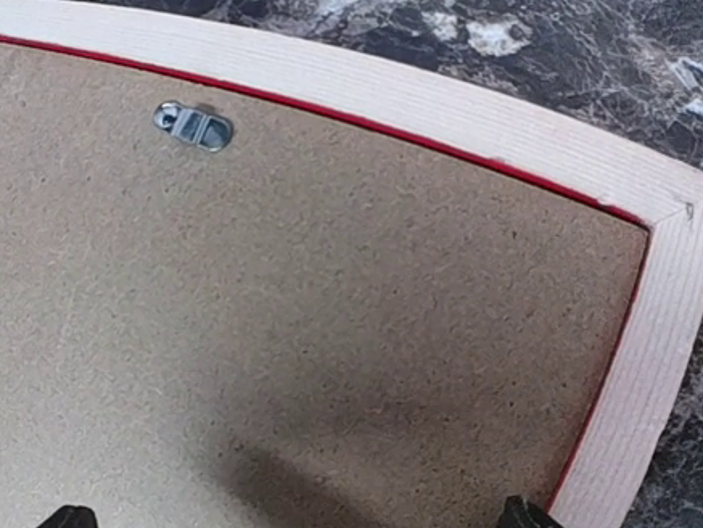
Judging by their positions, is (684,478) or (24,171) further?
(24,171)

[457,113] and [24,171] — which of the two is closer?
[457,113]

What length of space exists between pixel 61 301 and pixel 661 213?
0.511 feet

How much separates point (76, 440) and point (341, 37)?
13.2cm

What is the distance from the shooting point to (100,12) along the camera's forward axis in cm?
14.6

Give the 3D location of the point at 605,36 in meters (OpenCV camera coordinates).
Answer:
(0.069, -0.060, 0.128)

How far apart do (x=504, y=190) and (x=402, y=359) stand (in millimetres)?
43

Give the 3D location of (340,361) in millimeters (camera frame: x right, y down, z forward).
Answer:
(-2, 22, 122)

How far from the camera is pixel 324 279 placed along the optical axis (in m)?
0.124

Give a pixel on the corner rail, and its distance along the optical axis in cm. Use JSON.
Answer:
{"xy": [661, 306], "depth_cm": 11.5}

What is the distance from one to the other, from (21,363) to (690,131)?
193 mm

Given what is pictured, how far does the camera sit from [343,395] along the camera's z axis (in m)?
0.121

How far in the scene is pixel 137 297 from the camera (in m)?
0.132

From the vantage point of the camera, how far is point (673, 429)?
11.3cm

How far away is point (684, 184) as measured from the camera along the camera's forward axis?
11.7cm

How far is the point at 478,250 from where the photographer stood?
4.63 inches

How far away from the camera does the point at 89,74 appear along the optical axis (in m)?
0.143
